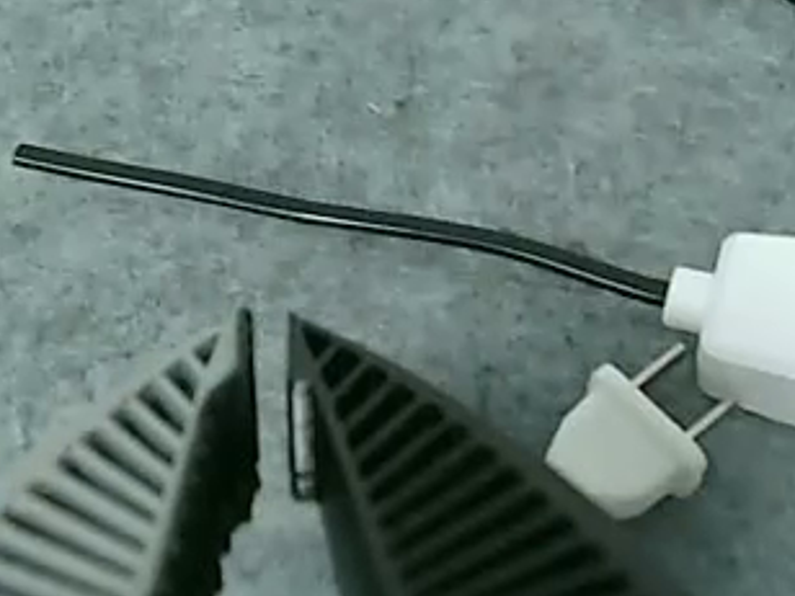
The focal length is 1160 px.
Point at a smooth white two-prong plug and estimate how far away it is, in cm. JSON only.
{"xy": [620, 450], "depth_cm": 19.5}
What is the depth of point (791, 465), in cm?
20.6
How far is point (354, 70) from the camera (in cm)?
26.2
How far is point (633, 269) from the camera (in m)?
0.230
